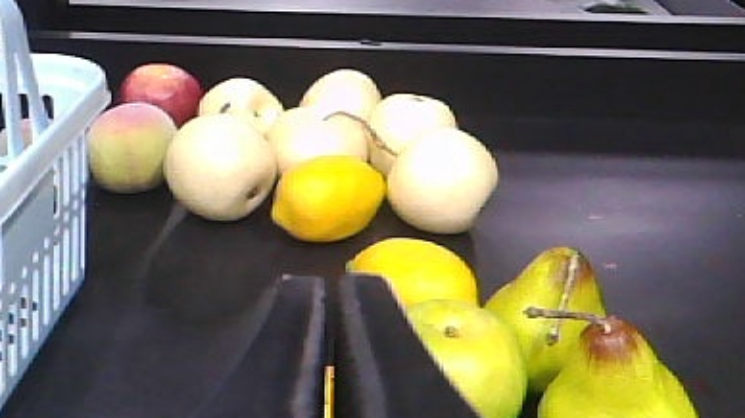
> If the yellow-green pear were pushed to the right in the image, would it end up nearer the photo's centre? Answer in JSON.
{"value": "no"}
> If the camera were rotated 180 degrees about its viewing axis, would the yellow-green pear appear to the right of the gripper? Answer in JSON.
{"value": "no"}
